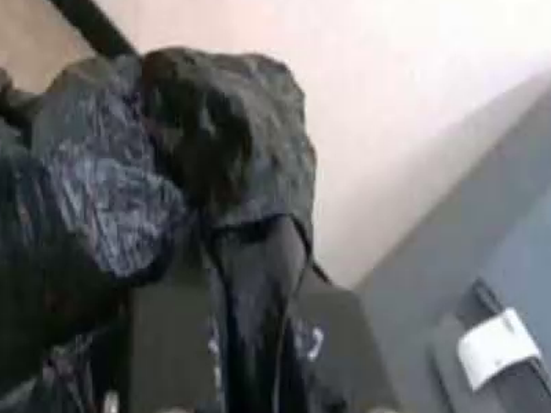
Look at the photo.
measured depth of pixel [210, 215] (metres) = 0.13
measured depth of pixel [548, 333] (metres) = 1.22
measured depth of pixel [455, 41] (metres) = 1.22
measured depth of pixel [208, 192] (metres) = 0.13
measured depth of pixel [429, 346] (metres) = 1.11
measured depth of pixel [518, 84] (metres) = 1.27
